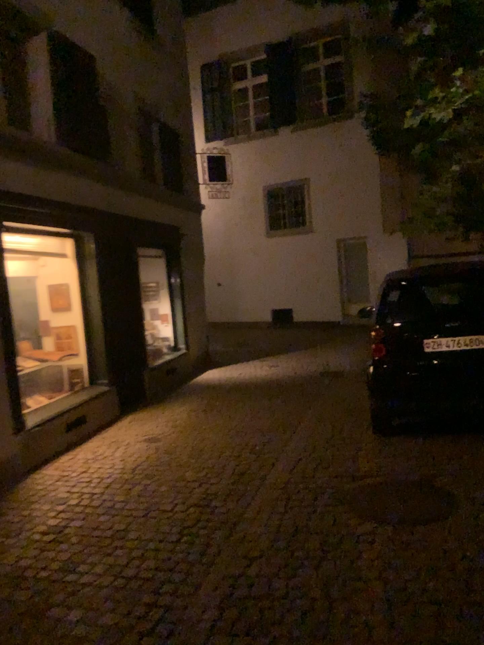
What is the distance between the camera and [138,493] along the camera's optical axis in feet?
13.3

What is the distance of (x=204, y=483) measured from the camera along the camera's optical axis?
420 cm

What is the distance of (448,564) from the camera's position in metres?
2.79

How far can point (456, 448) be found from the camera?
14.2ft

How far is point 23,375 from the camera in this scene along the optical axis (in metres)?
4.85

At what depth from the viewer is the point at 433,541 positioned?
9.93 ft

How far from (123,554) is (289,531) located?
1013 mm

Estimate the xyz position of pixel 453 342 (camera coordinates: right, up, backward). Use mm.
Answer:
(1840, -235, -4672)

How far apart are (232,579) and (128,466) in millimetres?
1979

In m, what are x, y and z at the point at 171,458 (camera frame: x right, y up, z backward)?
(-0.61, -1.26, -4.77)

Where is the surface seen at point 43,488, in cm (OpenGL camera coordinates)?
(-156, -137, -425)

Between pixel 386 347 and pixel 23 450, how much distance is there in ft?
10.9

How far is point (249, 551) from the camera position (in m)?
3.15

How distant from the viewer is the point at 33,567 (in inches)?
123

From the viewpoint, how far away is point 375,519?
3.38 meters
